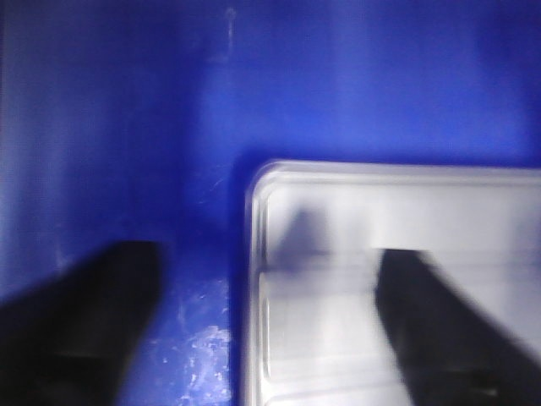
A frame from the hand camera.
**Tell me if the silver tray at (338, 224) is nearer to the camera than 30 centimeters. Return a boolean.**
True

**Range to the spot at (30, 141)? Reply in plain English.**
Around 19.6 centimeters.

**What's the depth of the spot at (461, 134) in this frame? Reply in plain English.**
Its depth is about 23.2 centimeters.

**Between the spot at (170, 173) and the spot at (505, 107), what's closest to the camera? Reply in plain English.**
Should be the spot at (170, 173).

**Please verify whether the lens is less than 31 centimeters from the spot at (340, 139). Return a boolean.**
True

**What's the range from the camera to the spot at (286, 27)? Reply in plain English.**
22.3 centimeters, roughly.

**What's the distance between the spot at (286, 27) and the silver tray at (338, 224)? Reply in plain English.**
My estimate is 10.9 centimeters.

